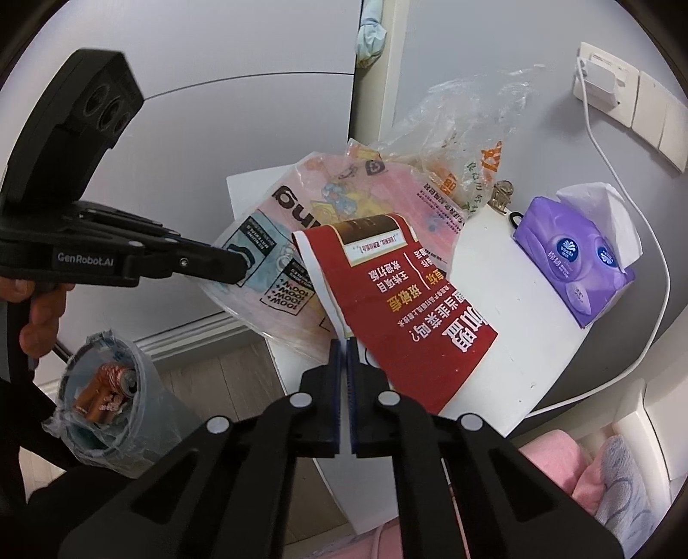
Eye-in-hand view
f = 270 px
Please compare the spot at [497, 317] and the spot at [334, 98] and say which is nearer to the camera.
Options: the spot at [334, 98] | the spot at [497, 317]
the spot at [497, 317]
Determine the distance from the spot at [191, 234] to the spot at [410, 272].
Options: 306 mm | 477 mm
477 mm
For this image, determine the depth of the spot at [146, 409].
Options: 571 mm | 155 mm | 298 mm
298 mm
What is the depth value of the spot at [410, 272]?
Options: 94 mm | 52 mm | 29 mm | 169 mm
169 mm
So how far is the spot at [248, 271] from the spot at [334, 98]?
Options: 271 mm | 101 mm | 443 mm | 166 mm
443 mm
